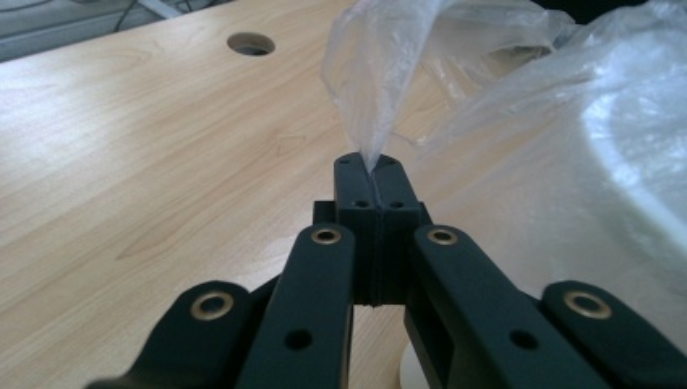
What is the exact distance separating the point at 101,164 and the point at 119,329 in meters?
0.116

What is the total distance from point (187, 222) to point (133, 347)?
0.074 metres

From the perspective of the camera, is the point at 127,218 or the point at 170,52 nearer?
the point at 127,218

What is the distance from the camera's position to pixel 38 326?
163 mm

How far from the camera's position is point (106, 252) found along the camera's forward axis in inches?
7.57

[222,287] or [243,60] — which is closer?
[222,287]

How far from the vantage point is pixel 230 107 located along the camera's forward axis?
0.292m

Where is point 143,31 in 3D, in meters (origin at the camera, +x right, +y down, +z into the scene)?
(-0.195, -0.159, 0.341)

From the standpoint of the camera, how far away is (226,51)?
0.346 metres

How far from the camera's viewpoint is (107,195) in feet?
0.706

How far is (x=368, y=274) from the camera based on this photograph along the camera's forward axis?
9.0 cm

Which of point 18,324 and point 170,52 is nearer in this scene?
point 18,324

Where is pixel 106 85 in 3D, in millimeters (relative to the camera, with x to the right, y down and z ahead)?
(-190, -88, 280)

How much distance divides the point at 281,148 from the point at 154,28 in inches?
8.10

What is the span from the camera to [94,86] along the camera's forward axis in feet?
0.908

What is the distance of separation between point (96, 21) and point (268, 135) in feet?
5.253

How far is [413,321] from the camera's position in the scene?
0.081 meters

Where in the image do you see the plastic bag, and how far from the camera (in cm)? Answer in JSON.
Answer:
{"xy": [388, 73], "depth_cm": 13.1}
